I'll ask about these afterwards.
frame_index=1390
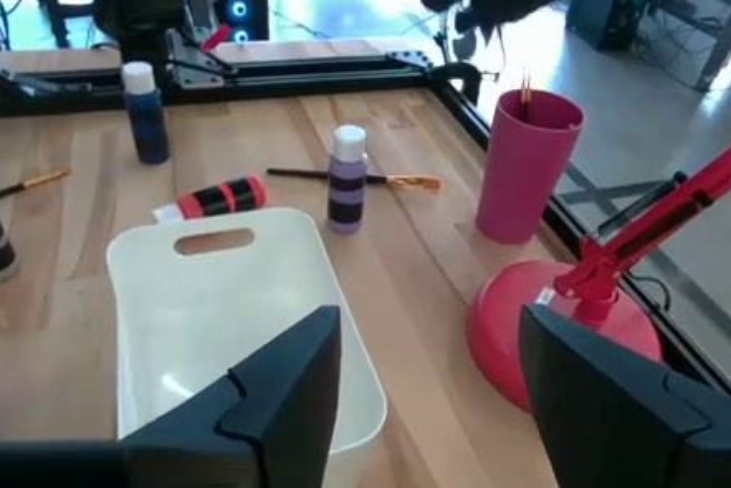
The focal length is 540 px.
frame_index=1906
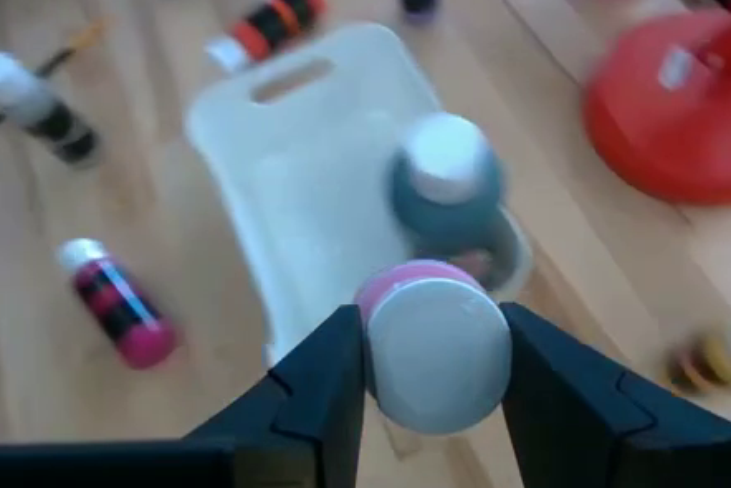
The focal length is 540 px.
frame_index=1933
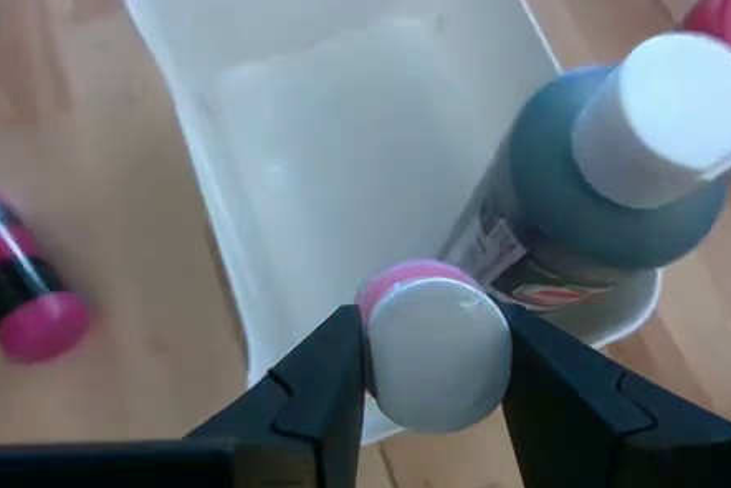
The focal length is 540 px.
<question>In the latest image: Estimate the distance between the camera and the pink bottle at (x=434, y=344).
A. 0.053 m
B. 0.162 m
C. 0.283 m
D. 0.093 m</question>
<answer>D.</answer>
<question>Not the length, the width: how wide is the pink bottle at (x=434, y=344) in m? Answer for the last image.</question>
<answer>0.025 m</answer>
